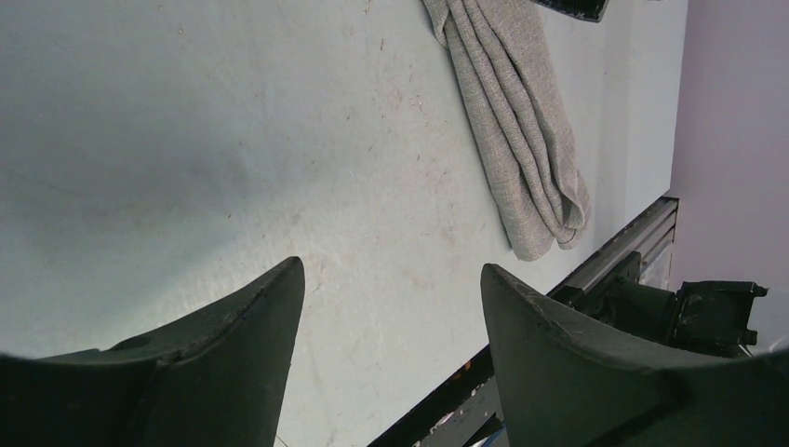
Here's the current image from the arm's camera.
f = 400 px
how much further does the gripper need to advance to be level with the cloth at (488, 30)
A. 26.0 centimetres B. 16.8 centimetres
B

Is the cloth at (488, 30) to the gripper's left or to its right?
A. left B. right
B

